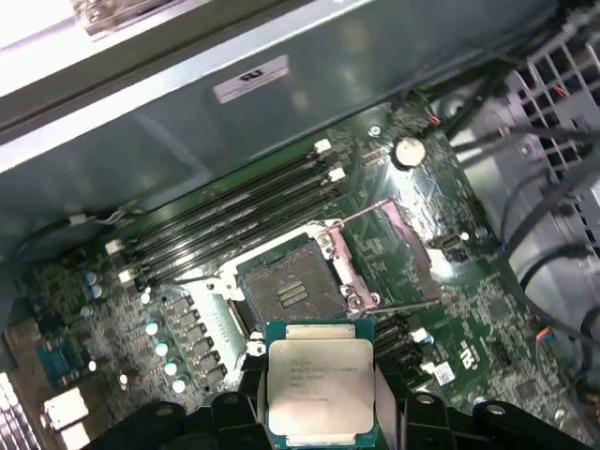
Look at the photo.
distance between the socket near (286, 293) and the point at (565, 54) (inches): 8.8
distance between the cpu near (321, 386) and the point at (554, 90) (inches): 9.2
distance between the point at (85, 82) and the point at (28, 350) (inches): 8.0
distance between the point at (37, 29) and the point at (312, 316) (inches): 11.5
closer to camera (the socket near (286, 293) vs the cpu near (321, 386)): cpu
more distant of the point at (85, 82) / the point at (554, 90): point at (554, 90)
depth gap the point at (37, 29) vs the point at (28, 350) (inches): 1.8
